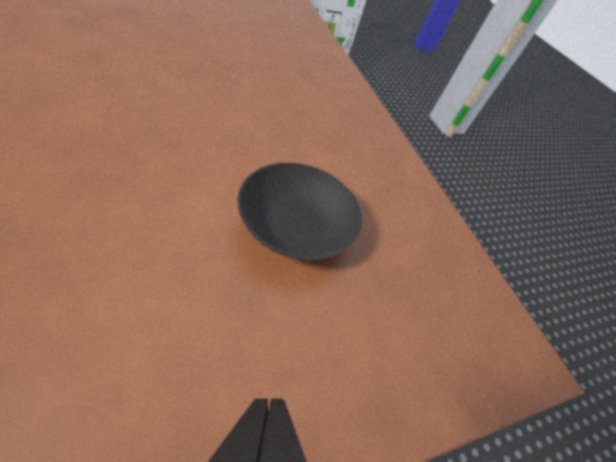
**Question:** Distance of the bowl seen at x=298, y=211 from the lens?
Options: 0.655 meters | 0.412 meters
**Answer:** 0.412 meters

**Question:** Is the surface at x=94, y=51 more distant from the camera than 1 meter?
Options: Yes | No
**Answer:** No

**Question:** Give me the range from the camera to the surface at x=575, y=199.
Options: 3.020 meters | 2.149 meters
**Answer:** 2.149 meters

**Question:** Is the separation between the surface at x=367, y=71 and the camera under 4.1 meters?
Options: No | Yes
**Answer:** Yes

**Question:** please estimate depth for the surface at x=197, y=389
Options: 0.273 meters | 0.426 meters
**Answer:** 0.273 meters

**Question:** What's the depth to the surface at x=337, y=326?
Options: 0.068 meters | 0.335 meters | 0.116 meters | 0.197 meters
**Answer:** 0.335 meters

